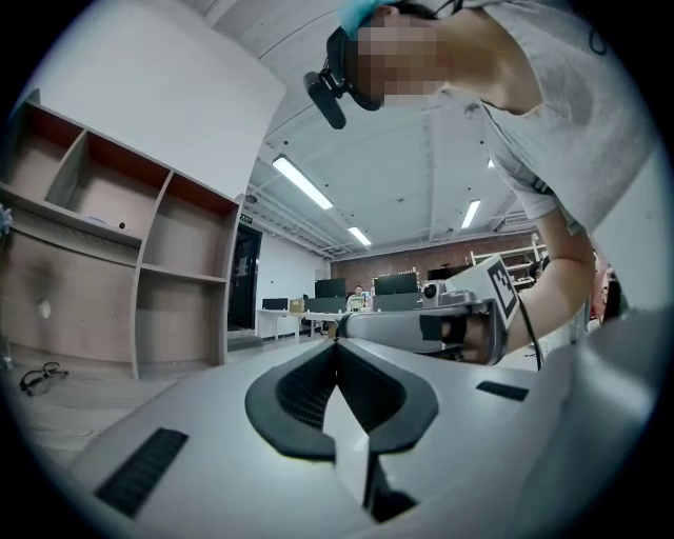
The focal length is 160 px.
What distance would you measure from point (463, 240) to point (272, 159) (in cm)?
523.3

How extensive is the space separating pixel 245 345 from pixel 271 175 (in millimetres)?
3150

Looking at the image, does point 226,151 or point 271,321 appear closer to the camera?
point 226,151

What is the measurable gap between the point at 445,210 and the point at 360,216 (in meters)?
2.040

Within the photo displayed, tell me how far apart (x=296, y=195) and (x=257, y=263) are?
180.6 cm

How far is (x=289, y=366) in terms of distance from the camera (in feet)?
0.233

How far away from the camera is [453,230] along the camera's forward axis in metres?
3.708

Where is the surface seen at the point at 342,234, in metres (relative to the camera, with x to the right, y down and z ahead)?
(0.183, -0.936, 4.328)

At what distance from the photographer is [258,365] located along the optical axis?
0.230 ft

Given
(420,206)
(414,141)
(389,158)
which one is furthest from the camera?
(420,206)

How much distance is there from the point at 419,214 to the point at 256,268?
13.108 feet

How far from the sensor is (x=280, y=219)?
11.463 feet

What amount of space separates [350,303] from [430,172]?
2.508m

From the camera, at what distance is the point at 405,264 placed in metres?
4.486

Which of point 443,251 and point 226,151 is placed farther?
point 443,251

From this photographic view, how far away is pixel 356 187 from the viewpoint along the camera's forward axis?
2.600 metres

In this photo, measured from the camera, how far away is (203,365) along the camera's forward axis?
1.161ft

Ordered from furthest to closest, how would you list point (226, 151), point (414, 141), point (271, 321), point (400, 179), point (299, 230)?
point (299, 230)
point (271, 321)
point (400, 179)
point (414, 141)
point (226, 151)

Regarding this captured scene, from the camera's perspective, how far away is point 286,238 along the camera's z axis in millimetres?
3972

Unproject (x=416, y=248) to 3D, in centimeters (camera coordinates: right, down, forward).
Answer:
(241.8, -57.3, 446.4)

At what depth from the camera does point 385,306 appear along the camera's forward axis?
2052 millimetres

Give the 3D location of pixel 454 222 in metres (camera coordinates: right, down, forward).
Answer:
(3.223, -1.239, 3.661)
